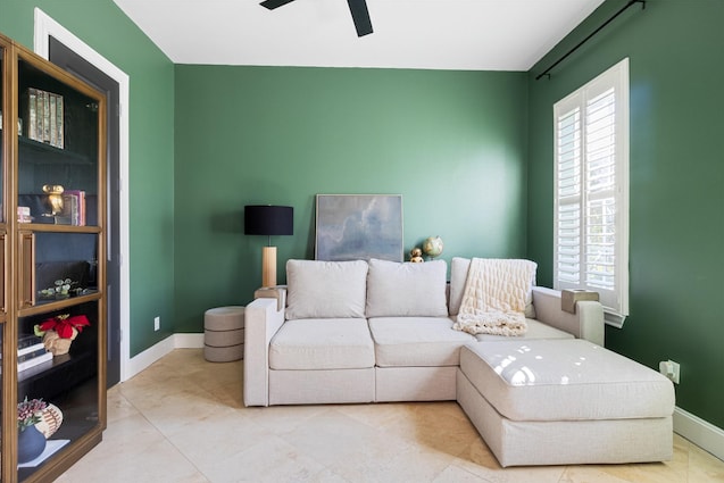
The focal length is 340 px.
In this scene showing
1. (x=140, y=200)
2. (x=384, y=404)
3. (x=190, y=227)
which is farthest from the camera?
(x=190, y=227)

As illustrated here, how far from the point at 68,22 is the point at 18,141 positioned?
1210 mm

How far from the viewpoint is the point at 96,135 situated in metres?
1.80

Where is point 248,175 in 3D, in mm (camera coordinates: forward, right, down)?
(3320, -1127, -654)

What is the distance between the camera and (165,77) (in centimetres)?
315

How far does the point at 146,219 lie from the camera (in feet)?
9.47

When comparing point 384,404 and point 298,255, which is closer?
point 384,404

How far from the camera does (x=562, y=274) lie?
115 inches

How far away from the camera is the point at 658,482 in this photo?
1.50 meters

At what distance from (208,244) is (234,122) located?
124 cm

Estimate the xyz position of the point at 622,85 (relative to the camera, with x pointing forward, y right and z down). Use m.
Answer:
(2.26, 1.75, -1.05)

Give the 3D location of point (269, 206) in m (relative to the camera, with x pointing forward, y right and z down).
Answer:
(2.91, -0.80, -0.31)

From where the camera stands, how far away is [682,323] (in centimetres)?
187

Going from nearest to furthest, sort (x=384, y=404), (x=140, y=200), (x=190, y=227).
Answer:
(x=384, y=404), (x=140, y=200), (x=190, y=227)

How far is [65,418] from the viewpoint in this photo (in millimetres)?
1678

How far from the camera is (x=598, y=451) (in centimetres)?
159

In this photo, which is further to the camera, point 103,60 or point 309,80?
point 309,80

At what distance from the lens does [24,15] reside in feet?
5.85

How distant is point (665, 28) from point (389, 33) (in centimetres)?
182

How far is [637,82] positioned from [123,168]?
3674mm

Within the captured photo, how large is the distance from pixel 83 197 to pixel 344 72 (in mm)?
2510

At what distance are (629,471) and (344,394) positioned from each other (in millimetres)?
1498
